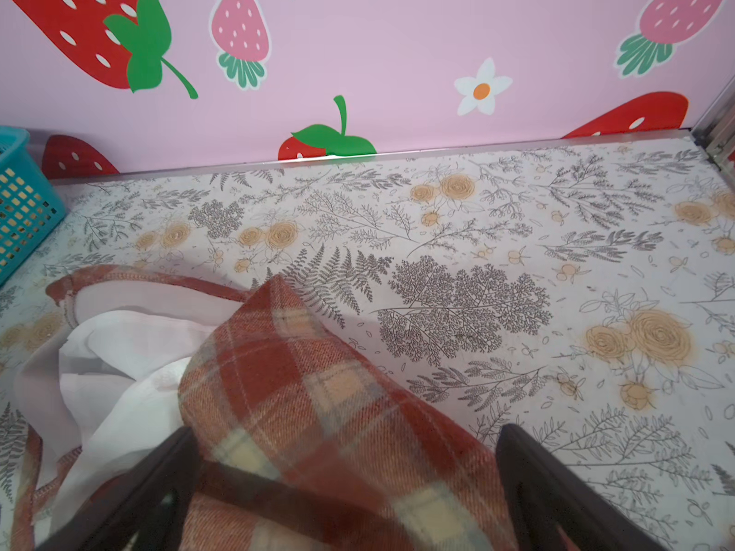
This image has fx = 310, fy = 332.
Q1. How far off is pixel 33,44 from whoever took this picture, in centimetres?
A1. 34.7

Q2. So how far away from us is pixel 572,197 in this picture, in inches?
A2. 13.6

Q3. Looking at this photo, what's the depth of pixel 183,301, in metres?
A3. 0.270

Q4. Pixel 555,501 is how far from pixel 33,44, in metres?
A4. 0.614

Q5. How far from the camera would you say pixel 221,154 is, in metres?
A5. 0.460

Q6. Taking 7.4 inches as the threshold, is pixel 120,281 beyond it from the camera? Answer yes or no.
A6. Yes.

